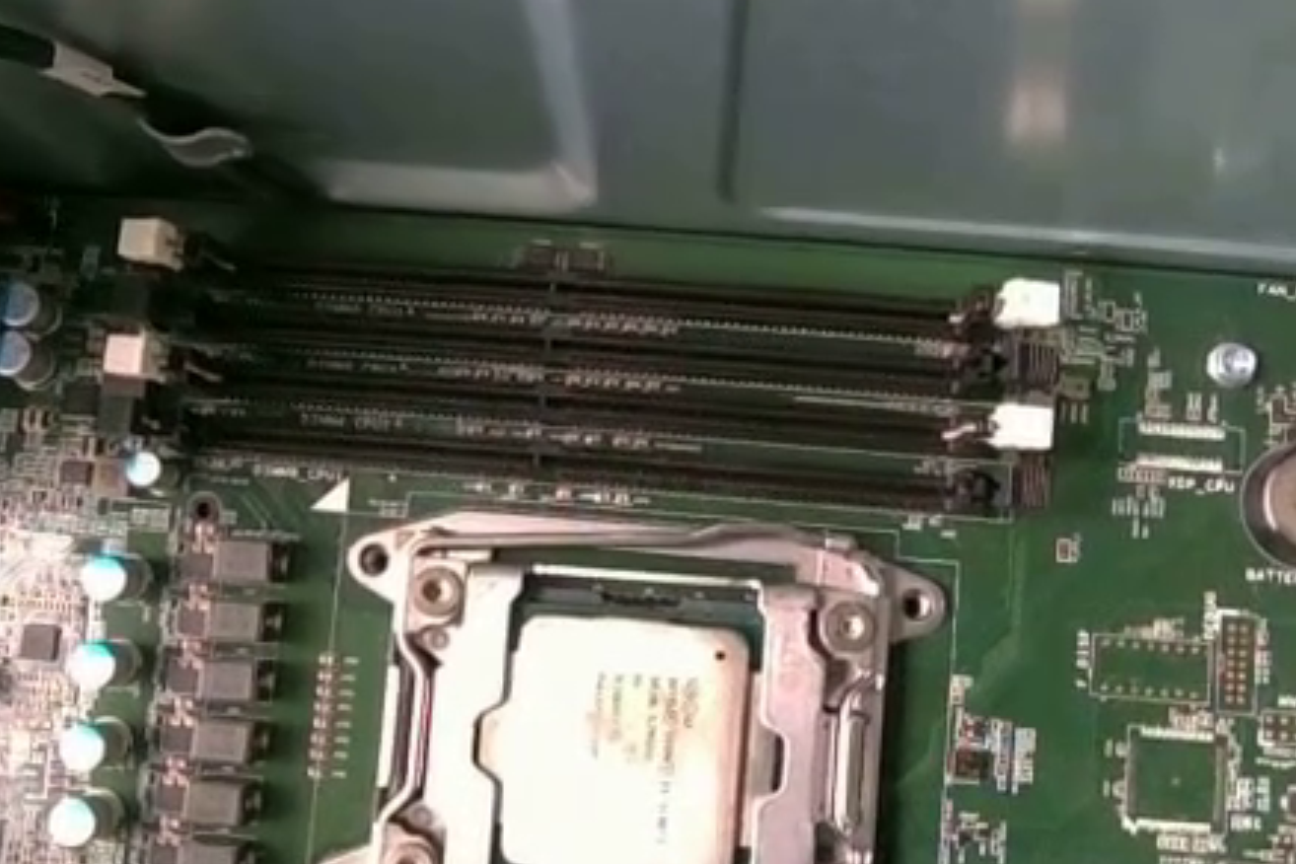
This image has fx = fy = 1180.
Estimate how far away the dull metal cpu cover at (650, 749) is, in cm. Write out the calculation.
True size ≈ 8.3 cm
Edges: (384, 730), (880, 766)
Apparent size = √((880 - 384)² + (766 - 730)²) = 497 px
Depth = focal length × true size / apparent size = 1180 × 8.3 / 497 = 19.7 cm
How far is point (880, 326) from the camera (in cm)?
20.2
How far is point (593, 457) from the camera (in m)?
0.202
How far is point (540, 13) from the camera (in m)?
0.146
